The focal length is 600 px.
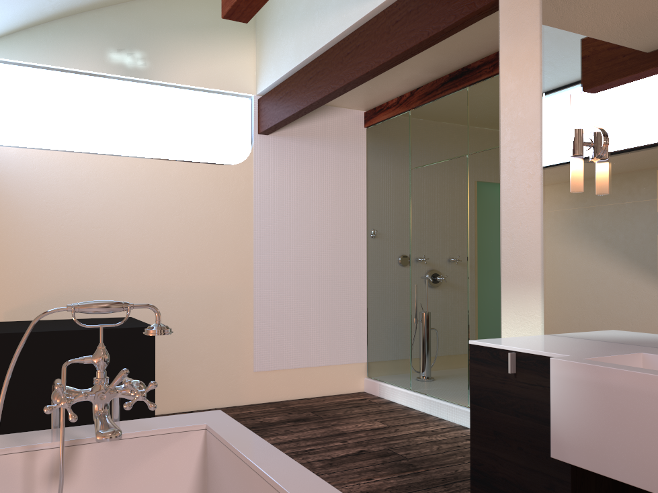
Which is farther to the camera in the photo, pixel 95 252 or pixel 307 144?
pixel 307 144

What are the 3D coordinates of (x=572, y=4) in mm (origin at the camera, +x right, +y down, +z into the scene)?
(861, -854, 2130)

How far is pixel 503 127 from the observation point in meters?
2.41

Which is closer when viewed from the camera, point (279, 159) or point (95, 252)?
point (95, 252)

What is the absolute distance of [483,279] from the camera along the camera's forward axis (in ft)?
13.1

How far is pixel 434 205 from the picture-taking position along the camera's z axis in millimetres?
4472

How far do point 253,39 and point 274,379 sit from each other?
9.22 ft

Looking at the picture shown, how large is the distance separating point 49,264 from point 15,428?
1.40 meters

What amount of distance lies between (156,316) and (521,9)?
6.07 feet

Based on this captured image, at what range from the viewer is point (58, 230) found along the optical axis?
4.17 m

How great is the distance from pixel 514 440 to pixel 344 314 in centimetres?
341

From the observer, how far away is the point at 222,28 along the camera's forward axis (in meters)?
4.86

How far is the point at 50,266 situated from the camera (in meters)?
4.13

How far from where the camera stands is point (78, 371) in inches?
125

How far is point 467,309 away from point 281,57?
2.30m

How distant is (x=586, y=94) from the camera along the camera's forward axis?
6.73ft

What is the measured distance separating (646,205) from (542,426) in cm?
75

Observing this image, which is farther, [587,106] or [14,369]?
[14,369]

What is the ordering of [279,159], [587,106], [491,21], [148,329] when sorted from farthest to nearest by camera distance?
[279,159]
[491,21]
[587,106]
[148,329]

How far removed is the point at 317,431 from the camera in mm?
3983

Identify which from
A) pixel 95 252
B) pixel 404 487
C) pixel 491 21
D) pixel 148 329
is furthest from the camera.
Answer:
pixel 95 252

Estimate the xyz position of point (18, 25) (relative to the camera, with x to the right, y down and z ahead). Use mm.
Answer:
(-2086, -1481, 4067)

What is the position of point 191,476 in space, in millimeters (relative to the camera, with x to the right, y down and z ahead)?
(-380, 635, 1623)
